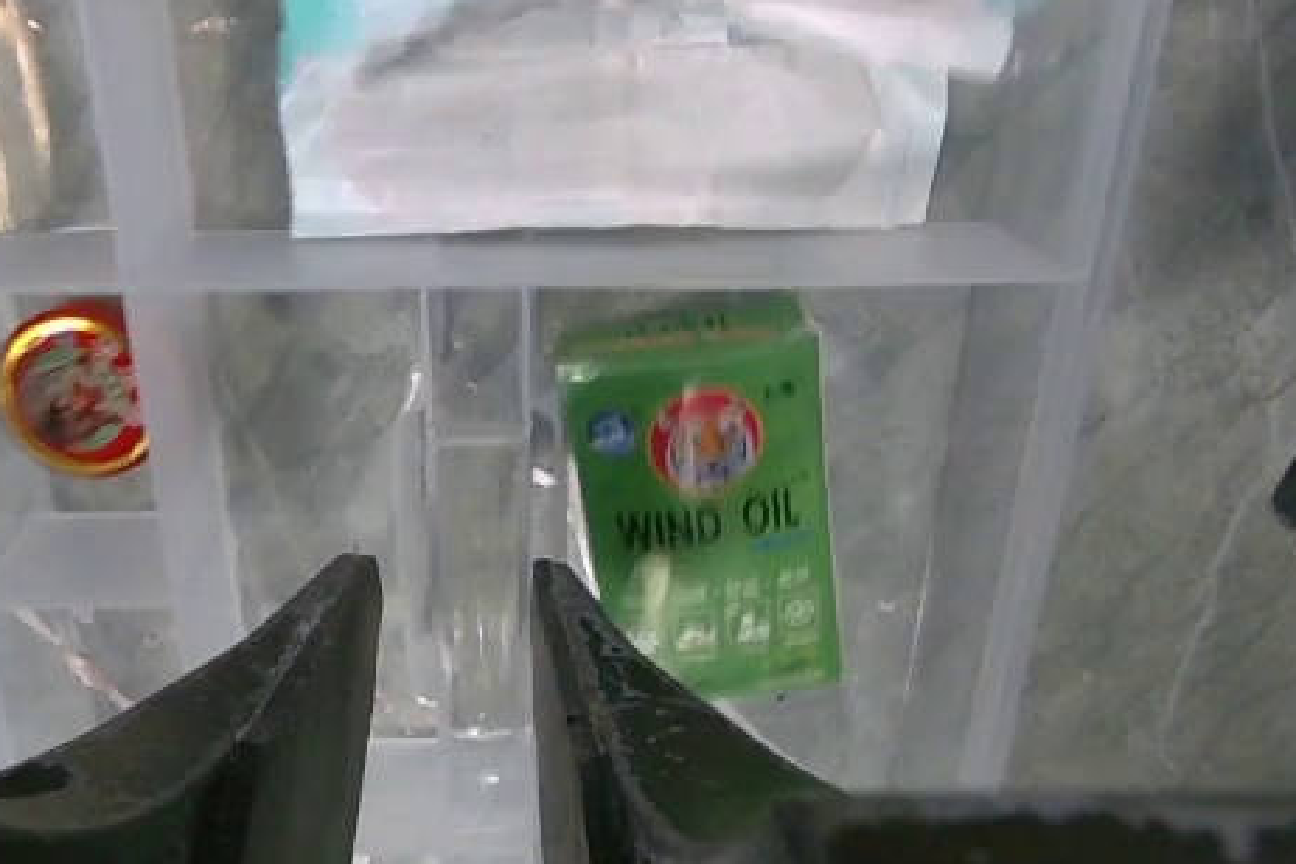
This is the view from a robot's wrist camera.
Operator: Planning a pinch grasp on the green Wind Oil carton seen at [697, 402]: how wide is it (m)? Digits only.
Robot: 0.033
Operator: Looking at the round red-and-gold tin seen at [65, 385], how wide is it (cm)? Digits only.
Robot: 2.1
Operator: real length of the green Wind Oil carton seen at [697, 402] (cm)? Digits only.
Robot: 5.6
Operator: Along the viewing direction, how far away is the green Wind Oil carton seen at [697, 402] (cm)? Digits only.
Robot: 14.5
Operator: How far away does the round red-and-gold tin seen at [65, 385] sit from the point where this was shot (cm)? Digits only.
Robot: 16.2
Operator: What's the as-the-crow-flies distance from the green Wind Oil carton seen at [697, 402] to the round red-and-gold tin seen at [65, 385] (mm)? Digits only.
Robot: 92
